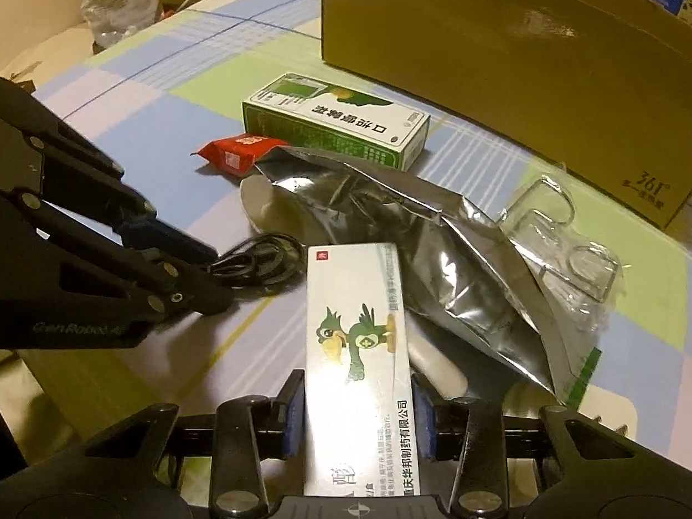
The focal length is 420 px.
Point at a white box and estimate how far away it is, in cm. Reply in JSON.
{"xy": [360, 418], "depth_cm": 12.4}
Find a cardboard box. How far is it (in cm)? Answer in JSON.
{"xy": [530, 46], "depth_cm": 22.7}
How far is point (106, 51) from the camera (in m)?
0.364
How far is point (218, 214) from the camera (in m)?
0.227
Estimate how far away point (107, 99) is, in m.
0.300
